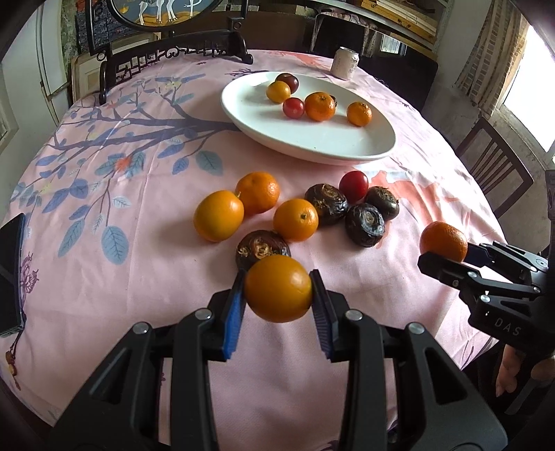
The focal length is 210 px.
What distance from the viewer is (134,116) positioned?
0.258m

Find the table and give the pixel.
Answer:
[139,278]

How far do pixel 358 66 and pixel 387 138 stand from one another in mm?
2503

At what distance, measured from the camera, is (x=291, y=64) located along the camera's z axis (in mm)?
468

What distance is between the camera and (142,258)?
0.147 m

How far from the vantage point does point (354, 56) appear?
406 millimetres

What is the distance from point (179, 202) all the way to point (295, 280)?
138mm

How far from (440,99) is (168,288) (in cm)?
185.3

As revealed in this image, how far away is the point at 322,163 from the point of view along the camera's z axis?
24.0 centimetres

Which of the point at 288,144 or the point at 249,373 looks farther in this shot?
the point at 288,144

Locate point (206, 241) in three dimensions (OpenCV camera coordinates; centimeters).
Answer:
(-5.7, 1.8, 16.6)

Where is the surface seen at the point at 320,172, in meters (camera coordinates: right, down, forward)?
(0.048, -0.054, 0.232)

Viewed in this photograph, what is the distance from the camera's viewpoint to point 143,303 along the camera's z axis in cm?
12.9

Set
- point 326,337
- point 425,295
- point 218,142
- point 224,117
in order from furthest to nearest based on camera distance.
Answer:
point 224,117 → point 218,142 → point 425,295 → point 326,337

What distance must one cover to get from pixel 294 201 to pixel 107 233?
17.2cm

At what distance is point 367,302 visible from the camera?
157mm

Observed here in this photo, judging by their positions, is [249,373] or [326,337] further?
[249,373]

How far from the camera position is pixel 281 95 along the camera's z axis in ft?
0.921
